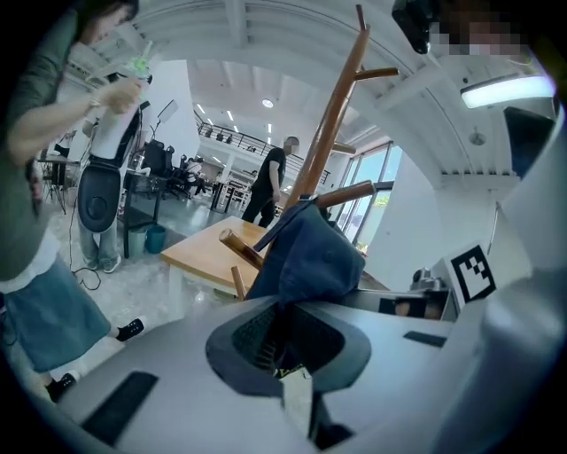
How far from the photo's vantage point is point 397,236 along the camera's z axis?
2.440m

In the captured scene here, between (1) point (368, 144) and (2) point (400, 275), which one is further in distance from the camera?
(1) point (368, 144)

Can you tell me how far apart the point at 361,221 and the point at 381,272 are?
1965 millimetres

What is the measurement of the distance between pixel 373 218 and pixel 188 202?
5.208 m

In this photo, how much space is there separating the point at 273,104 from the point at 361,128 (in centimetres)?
394.0

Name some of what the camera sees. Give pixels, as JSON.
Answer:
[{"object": "cap", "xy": [310, 258]}]

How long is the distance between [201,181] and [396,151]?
605.7 cm

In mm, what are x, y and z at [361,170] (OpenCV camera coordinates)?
(3148, -2289, 4600)

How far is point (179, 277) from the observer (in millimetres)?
383

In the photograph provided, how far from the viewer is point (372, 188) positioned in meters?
0.117

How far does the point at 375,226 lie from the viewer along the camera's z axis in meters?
3.472

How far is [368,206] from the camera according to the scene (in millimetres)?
3841

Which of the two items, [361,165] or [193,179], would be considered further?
[361,165]

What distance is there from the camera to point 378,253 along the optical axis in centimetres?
284.2

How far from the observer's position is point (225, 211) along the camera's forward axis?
3505mm

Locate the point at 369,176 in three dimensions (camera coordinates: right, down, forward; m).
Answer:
(3.102, -1.830, 4.078)

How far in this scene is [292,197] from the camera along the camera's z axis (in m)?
0.182

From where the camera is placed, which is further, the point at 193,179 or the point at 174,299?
the point at 193,179
